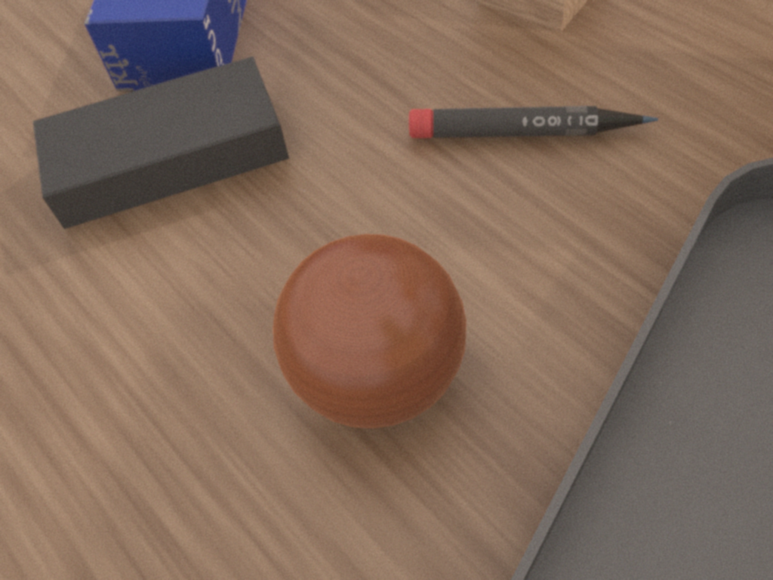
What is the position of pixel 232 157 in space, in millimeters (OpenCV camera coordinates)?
(-59, -51, 294)

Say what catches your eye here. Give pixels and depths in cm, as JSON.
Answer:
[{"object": "marker", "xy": [518, 121], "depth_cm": 29.4}, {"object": "box", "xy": [157, 142], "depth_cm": 28.8}]

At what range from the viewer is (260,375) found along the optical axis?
25.2 cm

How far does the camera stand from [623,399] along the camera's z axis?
0.768ft

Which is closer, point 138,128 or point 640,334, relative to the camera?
point 640,334

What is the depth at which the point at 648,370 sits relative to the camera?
0.783 ft

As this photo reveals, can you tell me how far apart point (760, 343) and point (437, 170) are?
0.13m

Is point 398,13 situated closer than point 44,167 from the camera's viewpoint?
No

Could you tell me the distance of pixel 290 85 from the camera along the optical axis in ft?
1.08

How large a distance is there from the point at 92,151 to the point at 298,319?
0.14 metres

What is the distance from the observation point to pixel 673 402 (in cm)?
23.2

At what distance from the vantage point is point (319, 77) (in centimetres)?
33.1

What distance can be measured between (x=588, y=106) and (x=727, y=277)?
0.08 metres

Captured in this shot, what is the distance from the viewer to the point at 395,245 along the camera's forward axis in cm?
21.2

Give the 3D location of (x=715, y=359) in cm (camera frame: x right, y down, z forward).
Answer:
(10.3, 2.2, 23.9)

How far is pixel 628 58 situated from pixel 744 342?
14.0 centimetres

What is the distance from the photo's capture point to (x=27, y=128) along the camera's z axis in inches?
12.91

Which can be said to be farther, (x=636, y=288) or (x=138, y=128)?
(x=138, y=128)
